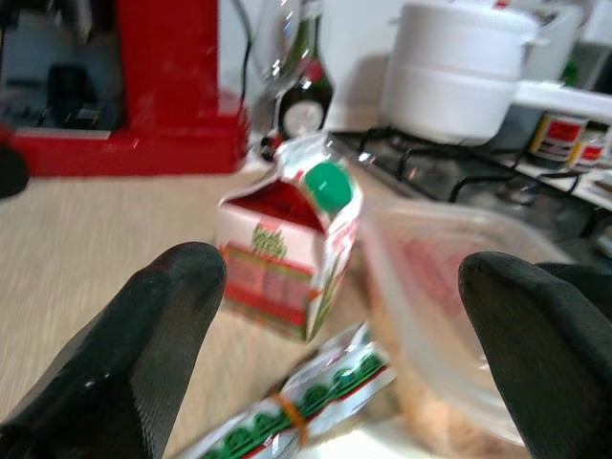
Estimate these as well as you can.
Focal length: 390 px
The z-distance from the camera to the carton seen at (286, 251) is 21.2 cm.
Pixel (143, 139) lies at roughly 39.3 cm from the camera.
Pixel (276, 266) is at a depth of 21.7 cm.
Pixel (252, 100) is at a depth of 55.9 cm.
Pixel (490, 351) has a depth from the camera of 8.9 cm.
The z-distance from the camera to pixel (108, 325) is 6.2 cm.
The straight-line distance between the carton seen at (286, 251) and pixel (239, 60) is 42.1 cm.
